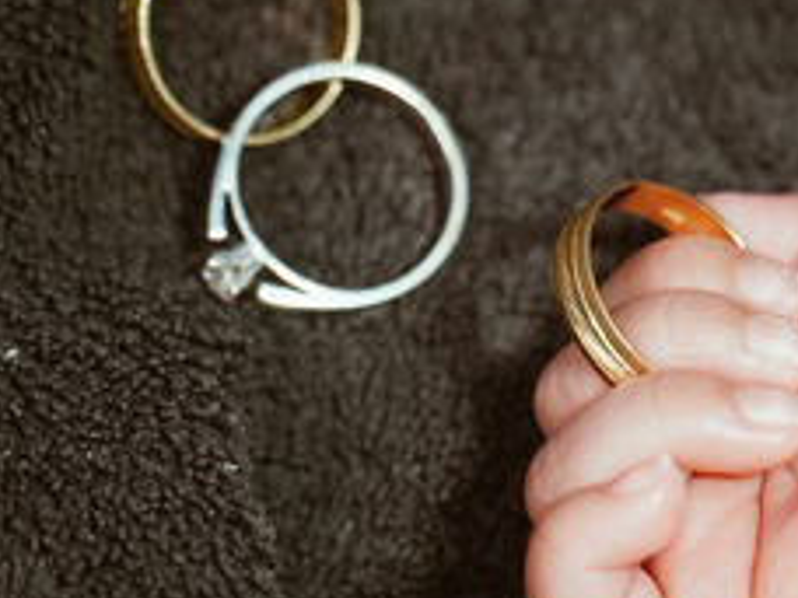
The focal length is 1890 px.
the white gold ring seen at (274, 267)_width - 2 centimeters
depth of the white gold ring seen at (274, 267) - 15 centimeters
